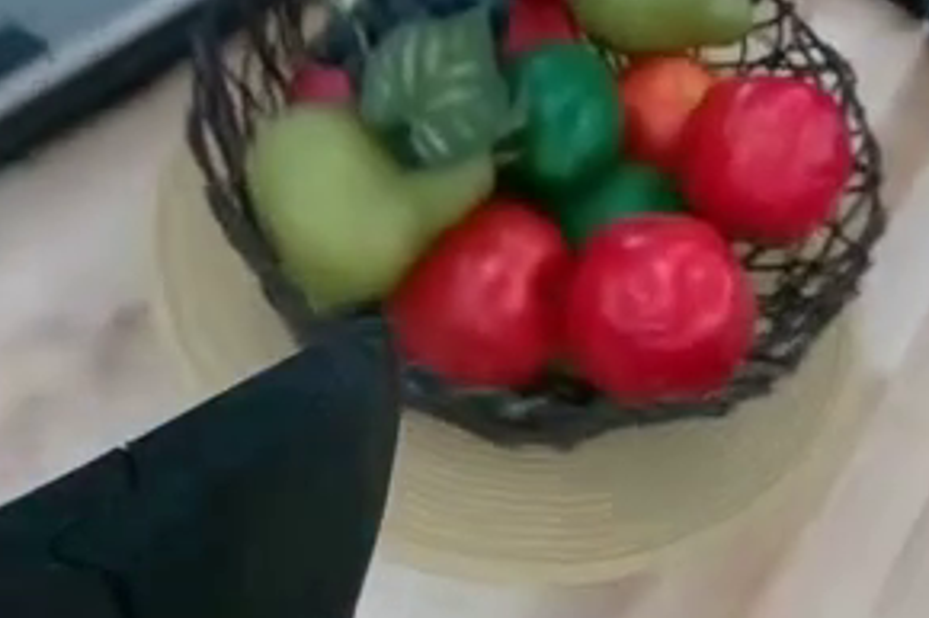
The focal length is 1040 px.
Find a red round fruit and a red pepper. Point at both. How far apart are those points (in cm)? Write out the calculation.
Red round fruit: at (658, 328), depth ≈ 41.3 cm
Red pepper: at (472, 312), depth ≈ 42.2 cm
Offset in the image plane ≈ 7.5 cm
Depth offset = 42.2 - 41.3 = 0.9 cm
Distance = sqrt(offset in the image plane^2 + depth offset^2) = sqrt(7.5^2 + 0.9^2) = 7.6 cm
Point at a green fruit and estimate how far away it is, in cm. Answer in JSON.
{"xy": [658, 1], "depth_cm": 51.0}
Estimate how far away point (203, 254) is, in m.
0.492
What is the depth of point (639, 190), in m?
0.486
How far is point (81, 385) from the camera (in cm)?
44.1
